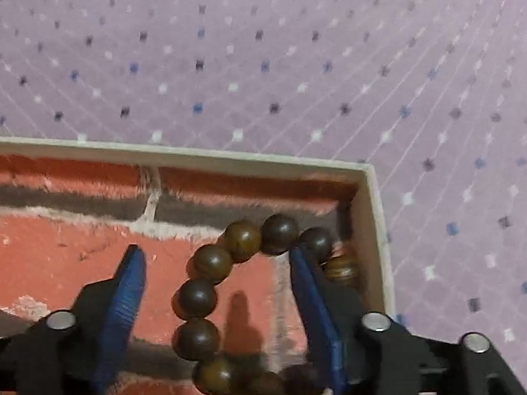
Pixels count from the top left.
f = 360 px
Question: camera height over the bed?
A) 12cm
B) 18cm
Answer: B

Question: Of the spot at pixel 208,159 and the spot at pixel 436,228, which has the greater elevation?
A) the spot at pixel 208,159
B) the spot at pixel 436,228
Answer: A

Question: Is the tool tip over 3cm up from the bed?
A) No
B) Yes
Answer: B

